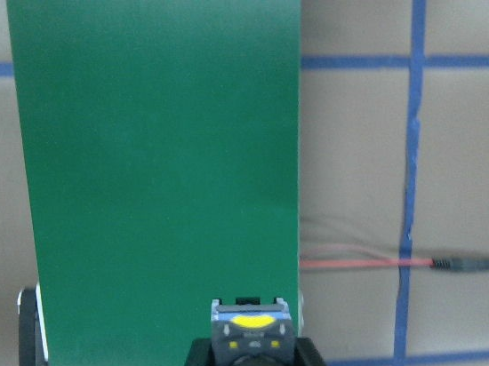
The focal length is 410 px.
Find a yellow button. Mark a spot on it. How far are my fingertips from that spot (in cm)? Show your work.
Where the fingertips would meet: at (250, 361), depth ≈ 16.0 cm
Yellow button: at (249, 322), depth ≈ 15.2 cm
Ahead = object depth - fingertip depth = 15.2 - 16.0 = -0.8 cm
Right of the fingertips ≈ -0.1 cm
Down from the fingertips ≈ -1.8 cm
Total distance = √(ahead² + right² + down²) = √((-0.8)² + (-0.1)² + (-1.8)²) = 2.0 cm
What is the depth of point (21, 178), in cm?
29.5
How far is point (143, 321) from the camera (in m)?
0.24
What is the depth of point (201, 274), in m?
0.24
